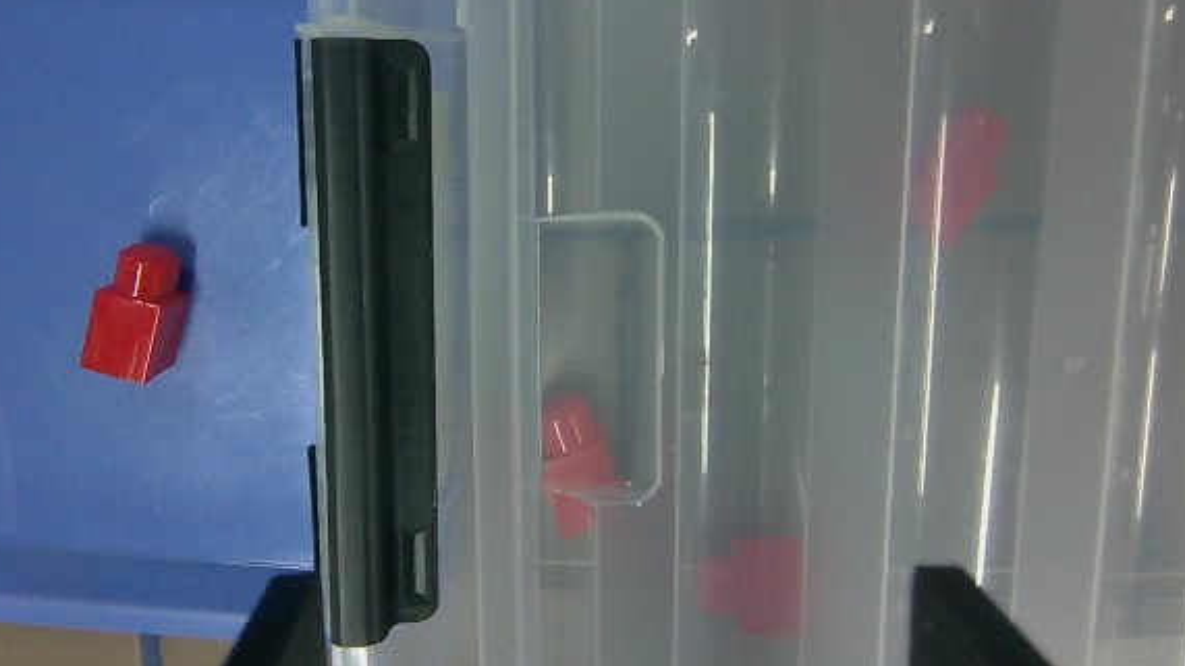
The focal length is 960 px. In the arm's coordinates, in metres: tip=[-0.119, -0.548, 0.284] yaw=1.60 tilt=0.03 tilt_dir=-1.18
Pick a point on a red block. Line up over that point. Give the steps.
Red block: at (138, 314)
Spot straight below the gripper: (585, 295)
Error right in the picture ≈ -0.195 m
Error up in the picture ≈ -0.001 m
Picture right, in the arm's axes = (cos(yaw), sin(yaw)) = (cos(1.60), sin(1.60)) = (-0.029, 1.000)
Picture up, in the arm's axes = (-sin(yaw), cos(yaw)) = (-1.000, -0.029)
Move = error right * picture right + error up * picture up = -0.195 * (-0.029, 1.000) + (-0.001) * (-1.000, -0.029) = (0.007, -0.195) m
New position = tip + move = (-0.119, -0.548) + (0.007, -0.195) = (-0.112, -0.743) m
Distance to move = sqrt(0.007^2 + (-0.195)^2) = 0.195 m
Lined up to begin with (within 0.02 m)? 0.195 >= 0.02, so no
